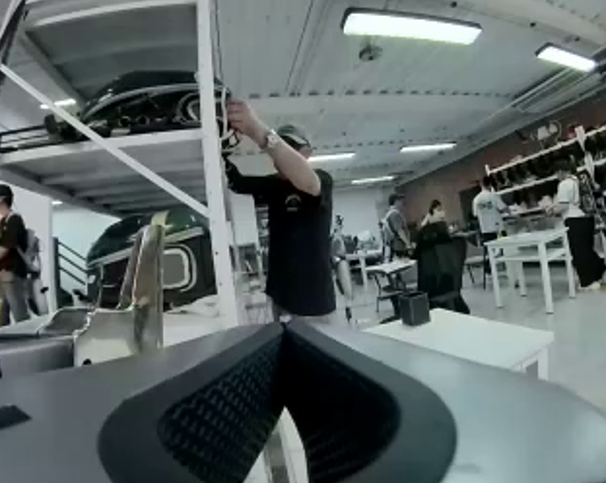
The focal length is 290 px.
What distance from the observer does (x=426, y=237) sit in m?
2.260

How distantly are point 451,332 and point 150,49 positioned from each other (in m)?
1.389

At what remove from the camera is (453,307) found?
180.3cm

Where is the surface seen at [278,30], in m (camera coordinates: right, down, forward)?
(-0.180, -1.615, 1.875)

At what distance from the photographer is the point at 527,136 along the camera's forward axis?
3.841m

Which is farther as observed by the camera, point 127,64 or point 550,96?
point 550,96

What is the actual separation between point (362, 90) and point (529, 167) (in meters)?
2.954

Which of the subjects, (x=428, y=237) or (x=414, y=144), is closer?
(x=428, y=237)

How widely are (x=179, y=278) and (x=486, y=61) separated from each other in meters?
3.693

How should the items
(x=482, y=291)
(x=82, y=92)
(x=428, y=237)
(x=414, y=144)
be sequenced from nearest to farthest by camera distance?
1. (x=82, y=92)
2. (x=428, y=237)
3. (x=482, y=291)
4. (x=414, y=144)

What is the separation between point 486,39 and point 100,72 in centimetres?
323.8

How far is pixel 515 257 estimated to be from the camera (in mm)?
2838

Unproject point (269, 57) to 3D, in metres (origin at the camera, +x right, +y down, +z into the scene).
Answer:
(-0.293, -1.592, 2.208)

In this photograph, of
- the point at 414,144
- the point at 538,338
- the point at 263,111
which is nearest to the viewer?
the point at 538,338

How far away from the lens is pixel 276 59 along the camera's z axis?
7.400 feet

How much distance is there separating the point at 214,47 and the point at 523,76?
3877mm

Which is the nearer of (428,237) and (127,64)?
(127,64)

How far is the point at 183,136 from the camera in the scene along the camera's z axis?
555 millimetres

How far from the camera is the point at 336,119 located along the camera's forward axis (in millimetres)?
3698

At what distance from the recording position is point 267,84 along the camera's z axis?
267.9 centimetres

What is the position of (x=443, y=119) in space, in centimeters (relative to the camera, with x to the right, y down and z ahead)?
(227.6, -186.6, 414.8)

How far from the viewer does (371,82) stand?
2898mm

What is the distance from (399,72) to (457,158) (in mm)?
2864
